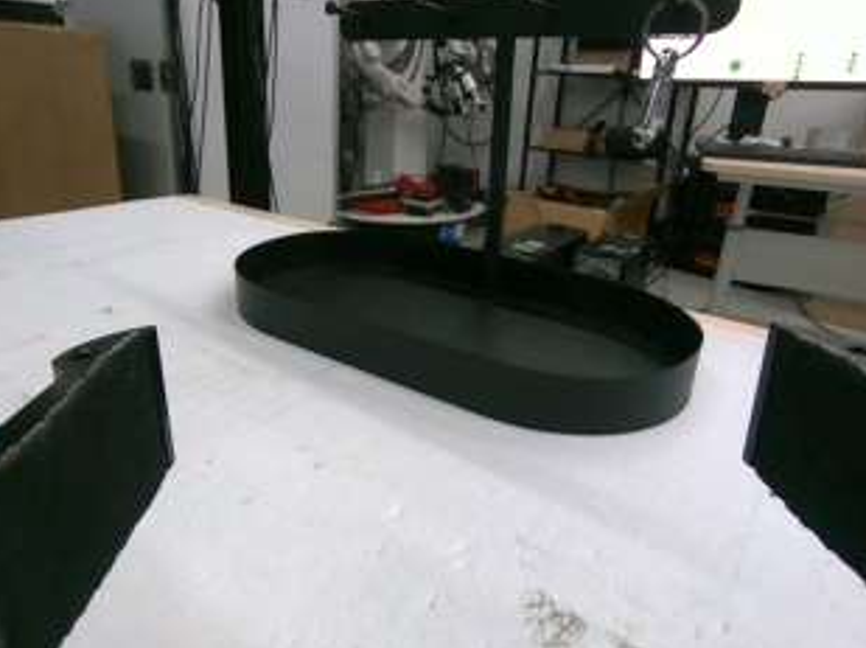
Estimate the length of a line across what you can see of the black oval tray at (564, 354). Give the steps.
True size ≈ 25.5 cm
Opposite edges: (235, 279), (689, 381)
Size in pixels = √((689 - 235)² + (381 - 279)²) = 465 px
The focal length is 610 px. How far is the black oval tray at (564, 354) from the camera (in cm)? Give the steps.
Depth = focal length × true size / size in pixels = 610 × 25.5 / 465 = 33.5 cm
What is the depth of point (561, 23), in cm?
33.0
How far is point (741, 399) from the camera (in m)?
0.311
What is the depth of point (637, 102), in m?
3.066
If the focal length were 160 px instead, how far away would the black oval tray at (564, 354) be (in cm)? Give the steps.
Depth = focal length × true size / size in pixels = 160 × 25.5 / 465 = 8.8 cm
